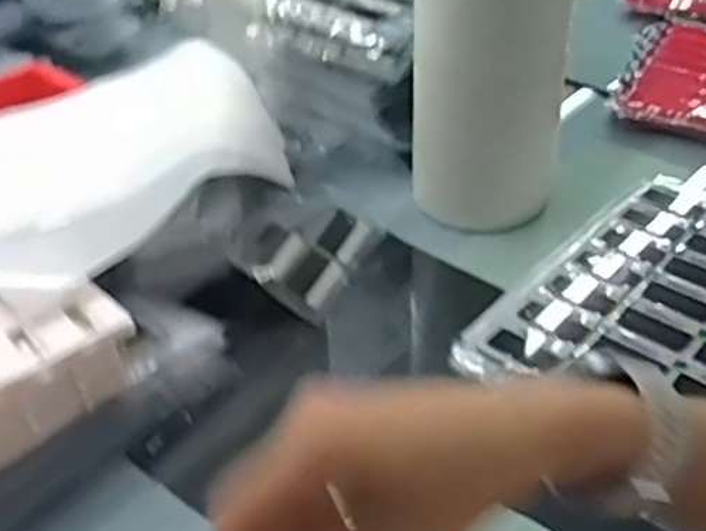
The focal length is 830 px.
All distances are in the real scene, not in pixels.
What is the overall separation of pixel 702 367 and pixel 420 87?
0.339 meters

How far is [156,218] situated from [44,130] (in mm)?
172

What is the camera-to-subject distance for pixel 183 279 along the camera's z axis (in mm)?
680

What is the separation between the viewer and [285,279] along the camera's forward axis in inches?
26.75

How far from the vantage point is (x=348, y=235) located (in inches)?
29.04

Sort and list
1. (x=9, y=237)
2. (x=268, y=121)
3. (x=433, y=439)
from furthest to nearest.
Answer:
(x=268, y=121) → (x=9, y=237) → (x=433, y=439)

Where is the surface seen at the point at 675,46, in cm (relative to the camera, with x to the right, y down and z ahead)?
(39.0, -26.5, 99.1)

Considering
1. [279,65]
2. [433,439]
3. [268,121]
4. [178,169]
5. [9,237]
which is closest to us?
[433,439]

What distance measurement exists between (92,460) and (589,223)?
1.502 feet

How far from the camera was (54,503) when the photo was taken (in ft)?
1.794

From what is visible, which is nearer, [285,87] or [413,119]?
[413,119]

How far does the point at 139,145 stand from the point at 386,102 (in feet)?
0.747

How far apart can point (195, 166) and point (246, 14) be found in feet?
0.934

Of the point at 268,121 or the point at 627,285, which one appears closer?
the point at 627,285

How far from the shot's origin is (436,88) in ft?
2.437

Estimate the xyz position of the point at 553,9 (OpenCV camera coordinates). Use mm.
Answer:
(167, -213, 682)

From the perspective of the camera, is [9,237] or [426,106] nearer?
[9,237]

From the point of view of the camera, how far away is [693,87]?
0.924 metres

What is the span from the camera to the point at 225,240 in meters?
0.663

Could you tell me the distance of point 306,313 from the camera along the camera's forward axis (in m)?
0.678

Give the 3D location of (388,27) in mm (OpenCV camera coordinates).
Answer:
(32, -216, 750)

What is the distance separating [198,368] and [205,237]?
0.108m

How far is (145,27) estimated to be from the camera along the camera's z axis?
1.110 meters
